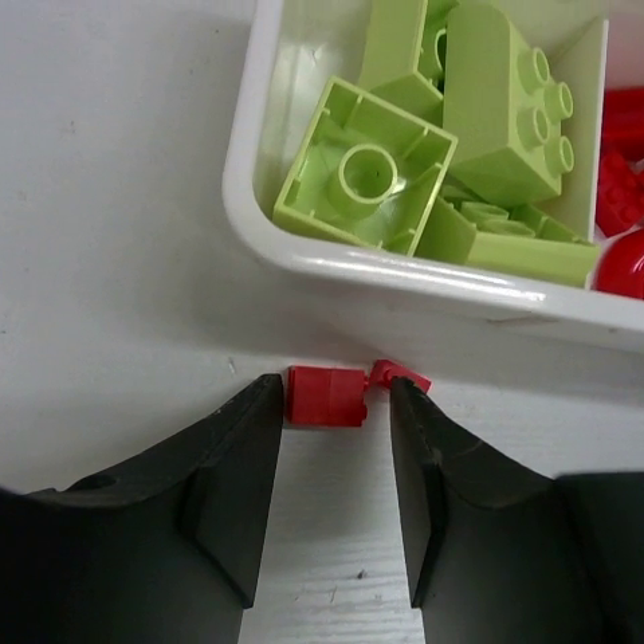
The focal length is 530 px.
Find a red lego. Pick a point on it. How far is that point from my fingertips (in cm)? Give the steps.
Where the fingertips would meet: at (341, 386), depth ≈ 14.9 cm
Red lego: at (325, 396), depth ≈ 14.4 cm
Forward = object depth - fingertip depth = 14.4 - 14.9 = -0.5 cm
Right of the fingertips ≈ -0.4 cm
Down from the fingertips ≈ 0.2 cm
Total distance = √(forward² + right² + down²) = √((-0.5)² + (-0.4)² + 0.2²) = 0.7 cm
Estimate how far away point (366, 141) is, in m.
0.12
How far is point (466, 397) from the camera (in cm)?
16.9
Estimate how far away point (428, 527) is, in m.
0.08
